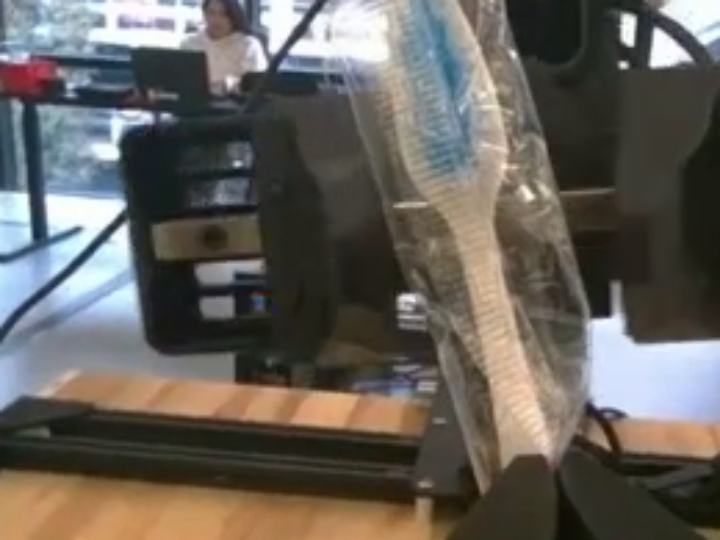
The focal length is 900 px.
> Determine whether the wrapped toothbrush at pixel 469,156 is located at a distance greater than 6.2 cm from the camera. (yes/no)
Yes.
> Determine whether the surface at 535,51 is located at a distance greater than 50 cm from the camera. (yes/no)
No.
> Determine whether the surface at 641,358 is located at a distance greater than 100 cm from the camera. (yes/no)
Yes.
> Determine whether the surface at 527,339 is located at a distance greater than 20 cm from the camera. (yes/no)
No.
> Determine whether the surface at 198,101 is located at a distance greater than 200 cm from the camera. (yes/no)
Yes.
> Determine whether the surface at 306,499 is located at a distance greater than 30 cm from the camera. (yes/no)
Yes.
